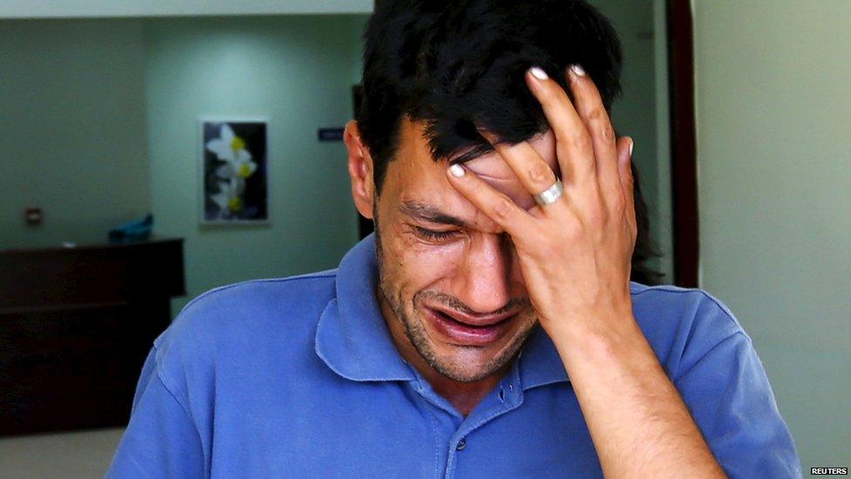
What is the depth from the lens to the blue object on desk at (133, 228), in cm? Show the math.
Opposite edges: (108, 240), (153, 222)
Real span across the line of sight ≈ 38.4 cm
Span in the image = √((153 − 108)² + (240 − 222)²) = 48 px
Focal length ≈ 1070 px
Distance from the camera = focal length × real span ÷ span in the image = 1070 × 38.4 ÷ 48 = 856.0 cm
